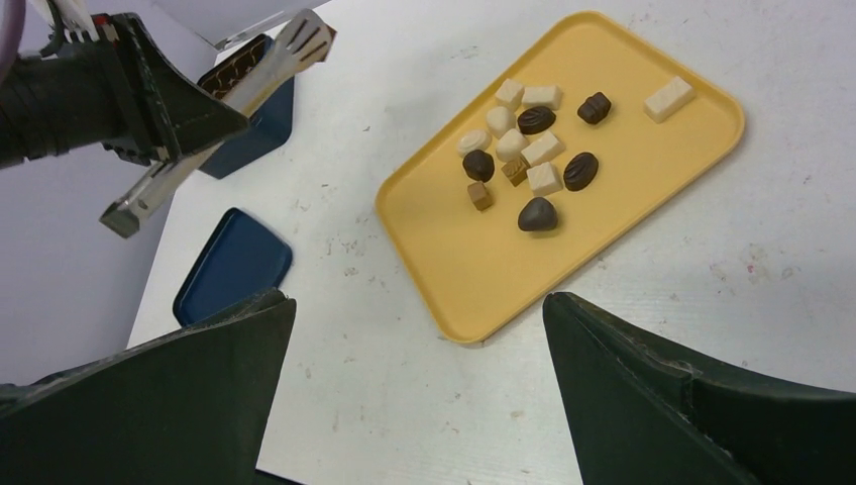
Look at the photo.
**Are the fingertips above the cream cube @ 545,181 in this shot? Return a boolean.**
false

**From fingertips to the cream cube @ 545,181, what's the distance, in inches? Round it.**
11 in

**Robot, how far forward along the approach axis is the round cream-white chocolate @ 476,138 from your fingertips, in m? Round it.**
0.29 m

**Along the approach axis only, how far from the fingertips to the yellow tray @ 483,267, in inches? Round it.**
7 in

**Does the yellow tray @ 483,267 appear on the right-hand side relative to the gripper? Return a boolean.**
true

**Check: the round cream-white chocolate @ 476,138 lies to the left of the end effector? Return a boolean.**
false

